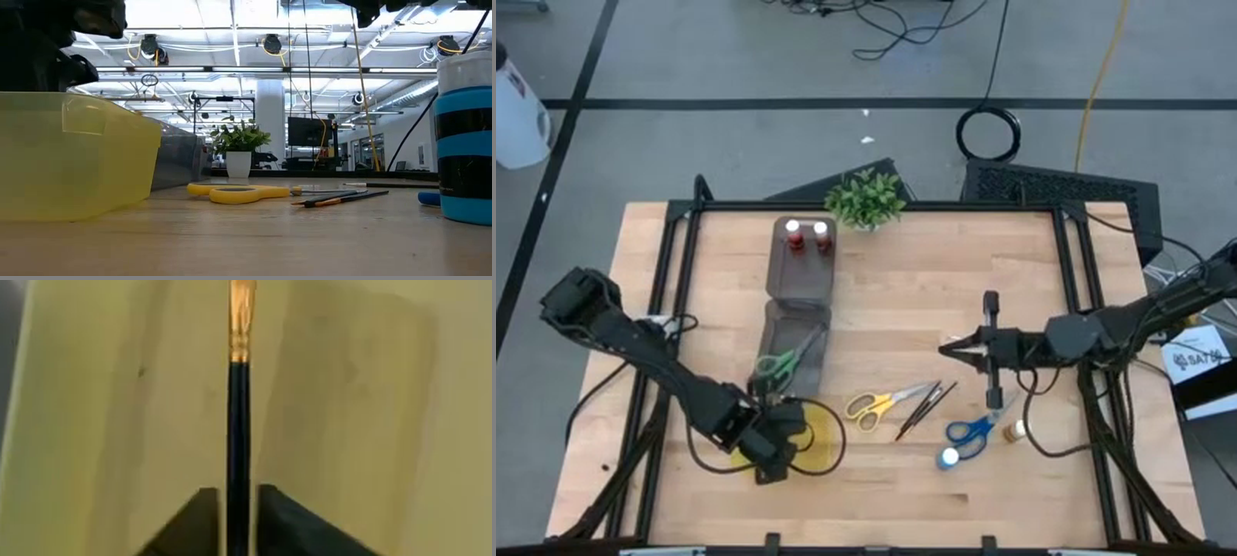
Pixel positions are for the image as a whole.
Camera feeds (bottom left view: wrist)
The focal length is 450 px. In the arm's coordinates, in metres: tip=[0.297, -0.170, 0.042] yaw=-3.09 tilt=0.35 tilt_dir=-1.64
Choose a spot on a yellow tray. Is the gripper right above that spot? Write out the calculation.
Yellow tray: pixel (467, 418)
Where the gripper would land: (214, 475)
Gap right in the image ≈ 0.091 m
Gap up in the image ≈ 0.020 m
Image right, in the arm's axes = (cos(yaw), sin(yaw)) = (cos(-3.09), sin(-3.09)) = (-0.999, -0.052)
Image up, in the arm's axes = (-sin(yaw), cos(yaw)) = (0.052, -0.999)
Move = gap right · image right + gap up · image up = 0.091 · (-0.999, -0.052) + 0.020 · (0.052, -0.999) = (-0.090, -0.025) m
Goal = tip + move = (0.297, -0.170) + (-0.090, -0.025) = (0.207, -0.195) m
Length of the move = √((-0.090)² + (-0.025)²) = 0.093 m
Lined up (within 0.02 m)? 0.093 ≥ 0.02, so no
